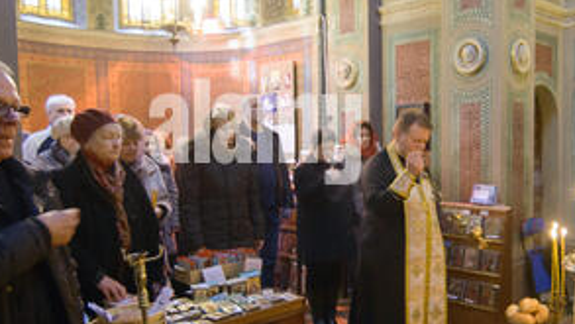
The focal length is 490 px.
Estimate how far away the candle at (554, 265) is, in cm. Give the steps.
Opposite edges: (554, 221), (555, 298)
Physical size: about 30.4 cm
Size in the image = sqrt((555 - 554)^2 + (298 - 221)^2) = 77 px
Distance from the camera = focal length * physical size / size in the image = 490 * 30.4 / 77 = 193.5 cm
